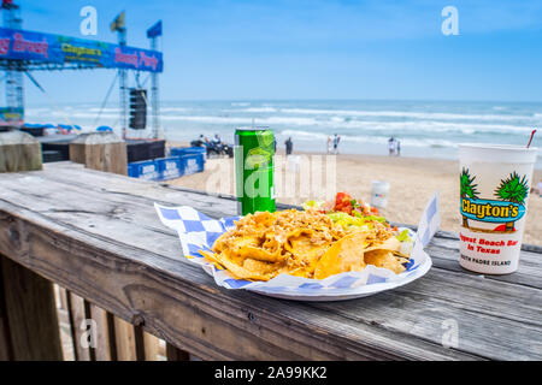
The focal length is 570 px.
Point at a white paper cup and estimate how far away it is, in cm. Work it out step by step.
Location: (493, 205)
Edges: (488, 273), (498, 144)
Size in the image = √((498 - 488)² + (273 - 144)²) = 129 px
Physical size ≈ 14.5 cm
Depth = focal length · physical size / size in the image = 570 · 14.5 / 129 = 64.1 cm
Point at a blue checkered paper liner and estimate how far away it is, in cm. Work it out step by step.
Location: (292, 285)
Edges: (181, 244), (426, 271)
Size in the image = √((426 - 181)² + (271 - 244)²) = 246 px
Physical size ≈ 26.2 cm
Depth = focal length · physical size / size in the image = 570 · 26.2 / 246 = 60.7 cm
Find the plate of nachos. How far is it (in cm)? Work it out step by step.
Location: (307, 248)
Edges: (182, 243), (428, 255)
Size in the image = √((428 - 182)² + (255 - 243)²) = 246 px
Physical size ≈ 27.0 cm
Depth = focal length · physical size / size in the image = 570 · 27.0 / 246 = 62.6 cm
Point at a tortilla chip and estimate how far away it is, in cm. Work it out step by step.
Location: (342, 256)
Edges: (314, 277), (366, 236)
Size in the image = √((366 - 314)² + (277 - 236)²) = 66 px
Physical size ≈ 6.8 cm
Depth = focal length · physical size / size in the image = 570 · 6.8 / 66 = 58.7 cm
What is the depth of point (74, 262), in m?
0.774
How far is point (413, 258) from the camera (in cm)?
65.6
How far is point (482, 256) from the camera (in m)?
0.654
